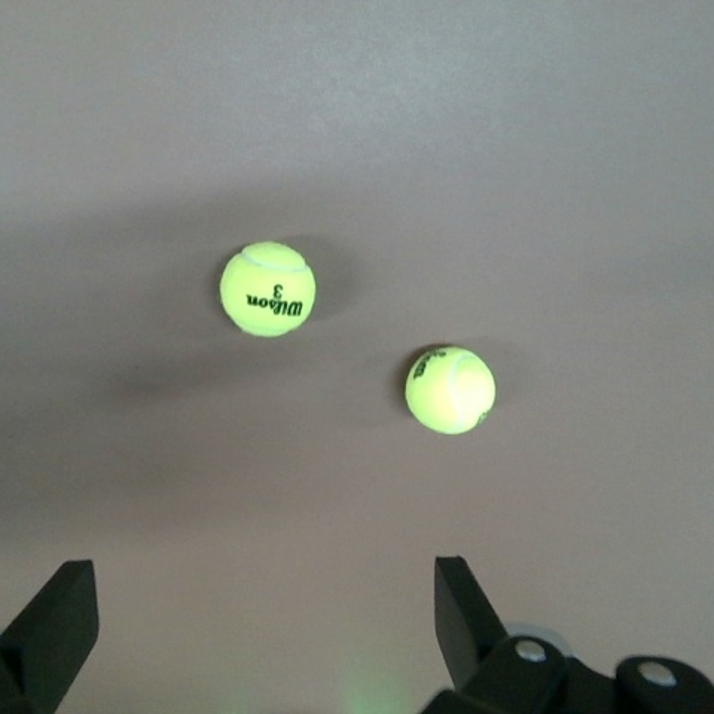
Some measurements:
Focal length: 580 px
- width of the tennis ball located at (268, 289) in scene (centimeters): 6.6
